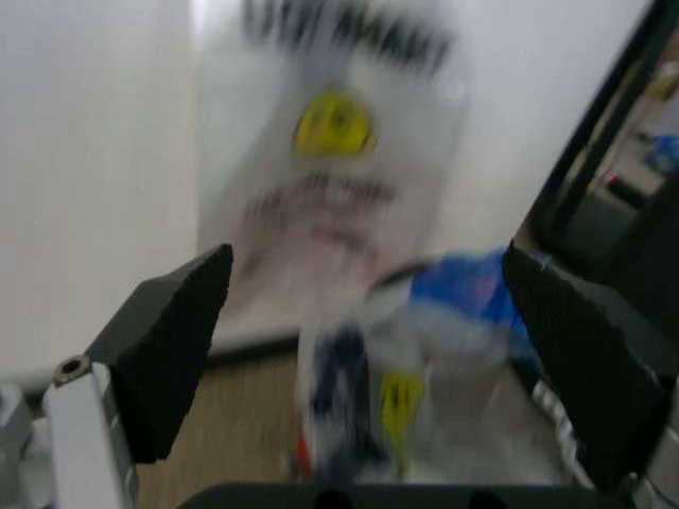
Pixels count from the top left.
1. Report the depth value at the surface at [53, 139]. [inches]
about 12.5 in
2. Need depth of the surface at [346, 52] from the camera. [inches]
about 14.3 in
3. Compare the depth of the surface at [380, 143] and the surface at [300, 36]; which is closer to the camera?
the surface at [300, 36]
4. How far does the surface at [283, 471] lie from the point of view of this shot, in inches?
about 20.8 in
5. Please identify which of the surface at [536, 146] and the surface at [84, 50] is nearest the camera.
the surface at [84, 50]
